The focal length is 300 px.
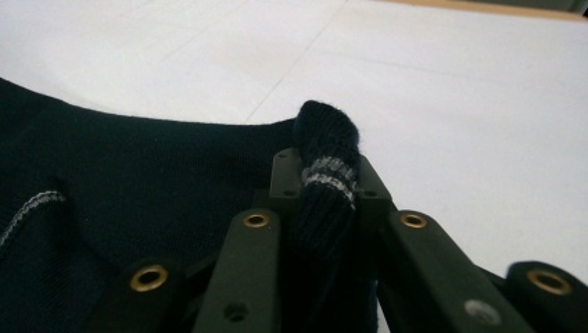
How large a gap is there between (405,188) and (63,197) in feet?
0.619

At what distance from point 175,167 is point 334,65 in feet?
0.546

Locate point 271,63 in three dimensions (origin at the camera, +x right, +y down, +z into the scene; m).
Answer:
(-0.020, -0.091, 0.266)

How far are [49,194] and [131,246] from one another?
0.068m

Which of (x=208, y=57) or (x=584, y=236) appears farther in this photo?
(x=208, y=57)

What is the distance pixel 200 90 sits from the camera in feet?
0.766

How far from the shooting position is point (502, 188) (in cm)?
17.1

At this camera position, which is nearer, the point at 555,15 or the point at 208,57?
the point at 208,57

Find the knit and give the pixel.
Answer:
(326, 167)

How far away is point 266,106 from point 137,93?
101 mm

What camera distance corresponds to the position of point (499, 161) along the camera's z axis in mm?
185

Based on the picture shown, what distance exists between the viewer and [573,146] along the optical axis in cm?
19.2

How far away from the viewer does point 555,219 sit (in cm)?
15.5

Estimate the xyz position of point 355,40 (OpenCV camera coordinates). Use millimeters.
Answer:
(61, -124, 297)

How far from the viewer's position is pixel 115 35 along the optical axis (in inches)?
11.76

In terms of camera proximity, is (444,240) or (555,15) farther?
(555,15)

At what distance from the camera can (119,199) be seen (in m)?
0.161

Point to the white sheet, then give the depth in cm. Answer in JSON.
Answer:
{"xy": [451, 104], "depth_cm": 22.4}

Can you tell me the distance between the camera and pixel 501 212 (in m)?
0.159
